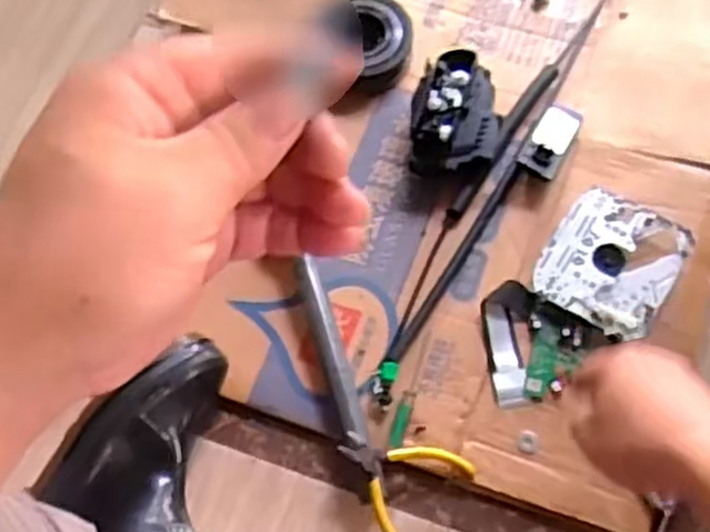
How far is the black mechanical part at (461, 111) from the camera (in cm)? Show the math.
Endpoints: (454, 49), (454, 173)
Real span: about 12.1 cm
Apparent span = 173 - 49 = 124 px
Focal length: about 820 px
Distance = focal length * real span / apparent span = 820 * 12.1 / 124 = 80.0 cm
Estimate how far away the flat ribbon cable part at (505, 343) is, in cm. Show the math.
Endpoints: (508, 280), (508, 406)
Real span: about 11.4 cm
Apparent span = 406 - 280 = 126 px
Distance = focal length * real span / apparent span = 820 * 11.4 / 126 = 74.2 cm
